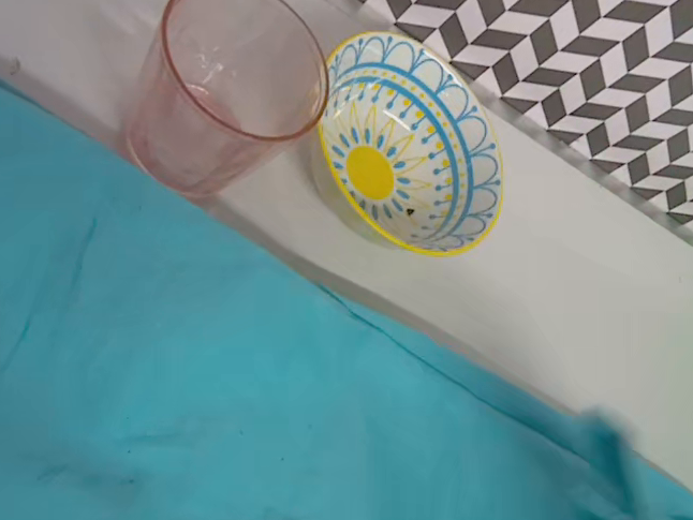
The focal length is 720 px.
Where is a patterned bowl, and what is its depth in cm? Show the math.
Location: (410, 152)
Endpoints: (348, 204), (467, 86)
Span in the image = √((467 - 348)² + (204 - 86)²) = 168 px
Actual span ≈ 10.4 cm
Depth = focal length · actual span / span in the image = 720 · 10.4 / 168 = 44.6 cm
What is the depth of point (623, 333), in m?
0.57
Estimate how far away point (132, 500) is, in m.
0.30
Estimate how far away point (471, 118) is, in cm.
46.1
